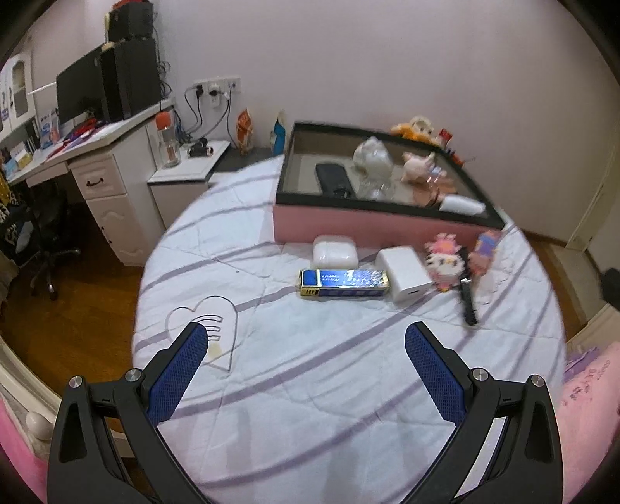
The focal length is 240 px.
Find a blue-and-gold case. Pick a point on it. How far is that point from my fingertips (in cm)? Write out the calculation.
Where the fingertips would meet: at (303, 317), depth ≈ 13.1 cm
Blue-and-gold case: at (315, 282), depth ≈ 20.3 cm
Forward = object depth - fingertip depth = 20.3 - 13.1 = 7.2 cm
Right of the fingertips ≈ 0.9 cm
Down from the fingertips ≈ -1.1 cm
Total distance = √(forward² + right² + down²) = √(7.2² + 0.9² + (-1.1)²) = 7.3 cm
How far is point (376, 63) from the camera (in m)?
0.805
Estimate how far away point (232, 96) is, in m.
0.945
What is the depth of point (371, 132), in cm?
37.1
